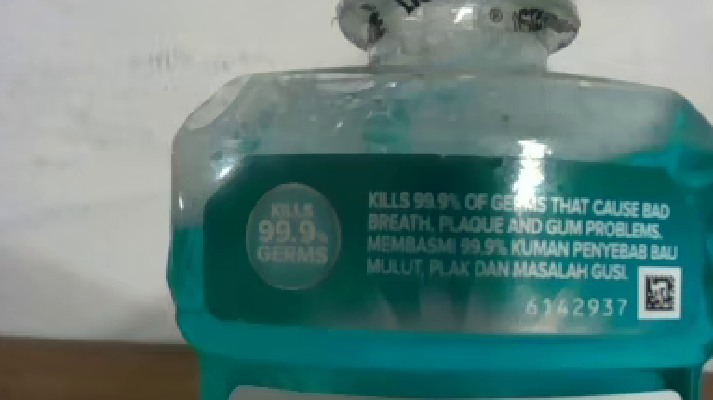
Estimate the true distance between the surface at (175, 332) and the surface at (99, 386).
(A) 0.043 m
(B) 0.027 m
A
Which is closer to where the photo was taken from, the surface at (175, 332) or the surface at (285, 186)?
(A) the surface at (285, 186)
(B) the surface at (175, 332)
A
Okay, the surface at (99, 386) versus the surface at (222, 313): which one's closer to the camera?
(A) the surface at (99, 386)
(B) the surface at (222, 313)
B
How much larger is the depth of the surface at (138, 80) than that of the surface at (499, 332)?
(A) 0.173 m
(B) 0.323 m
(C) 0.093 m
A
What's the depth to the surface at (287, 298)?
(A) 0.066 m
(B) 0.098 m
A
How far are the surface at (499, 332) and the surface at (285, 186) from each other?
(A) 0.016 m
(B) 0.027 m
B
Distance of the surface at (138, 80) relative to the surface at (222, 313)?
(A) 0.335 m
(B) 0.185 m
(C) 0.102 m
B
